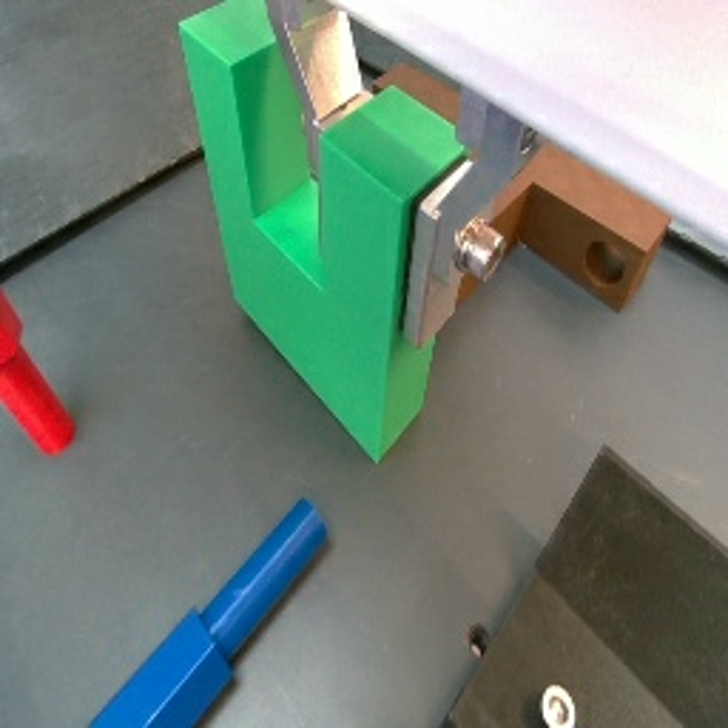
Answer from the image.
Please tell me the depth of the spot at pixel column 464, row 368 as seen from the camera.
Approximately 21.0 centimetres.

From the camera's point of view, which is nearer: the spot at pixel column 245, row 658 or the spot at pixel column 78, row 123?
Looks like the spot at pixel column 245, row 658.

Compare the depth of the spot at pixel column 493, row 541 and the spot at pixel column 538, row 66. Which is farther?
Looks like the spot at pixel column 493, row 541.

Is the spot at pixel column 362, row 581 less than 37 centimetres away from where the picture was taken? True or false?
true

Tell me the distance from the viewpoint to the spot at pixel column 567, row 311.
Looks like 22.6 centimetres.

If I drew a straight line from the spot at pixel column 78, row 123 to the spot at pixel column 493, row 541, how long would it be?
approx 28.4 centimetres

